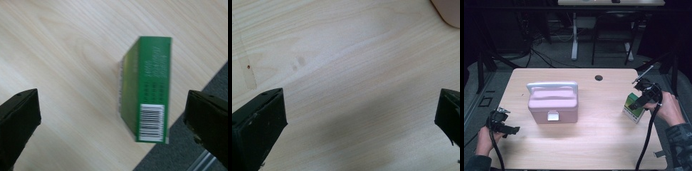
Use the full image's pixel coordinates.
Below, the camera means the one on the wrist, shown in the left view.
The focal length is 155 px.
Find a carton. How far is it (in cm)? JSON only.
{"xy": [146, 88], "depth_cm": 13.2}
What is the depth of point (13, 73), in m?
0.27
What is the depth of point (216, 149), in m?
0.07
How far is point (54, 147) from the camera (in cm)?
27.0
